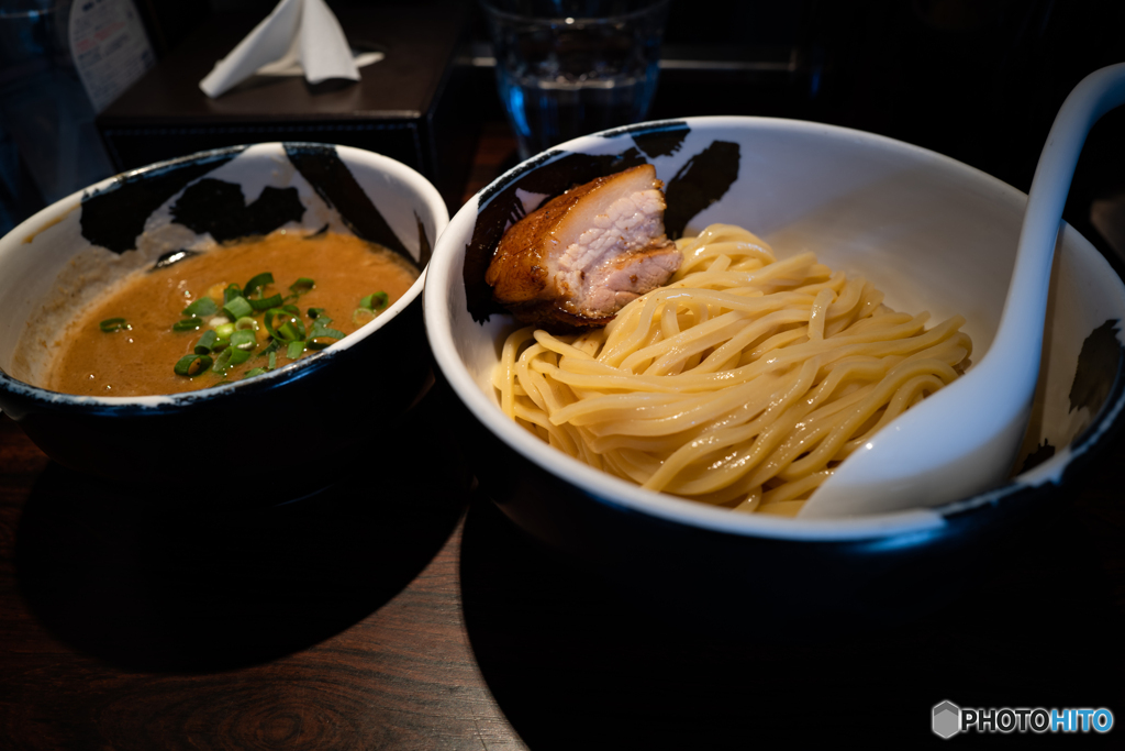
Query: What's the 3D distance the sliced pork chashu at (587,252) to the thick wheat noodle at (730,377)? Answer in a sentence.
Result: As the crow flies, the sliced pork chashu at (587,252) to the thick wheat noodle at (730,377) is 6 cm.
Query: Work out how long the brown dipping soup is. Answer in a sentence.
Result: The estimated length of the brown dipping soup is 13 cm.
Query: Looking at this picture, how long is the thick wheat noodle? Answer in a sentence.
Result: Judging from the image, the thick wheat noodle is about 13 cm long.
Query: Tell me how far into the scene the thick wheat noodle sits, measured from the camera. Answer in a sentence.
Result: The range from the camera to the thick wheat noodle is 20 cm.
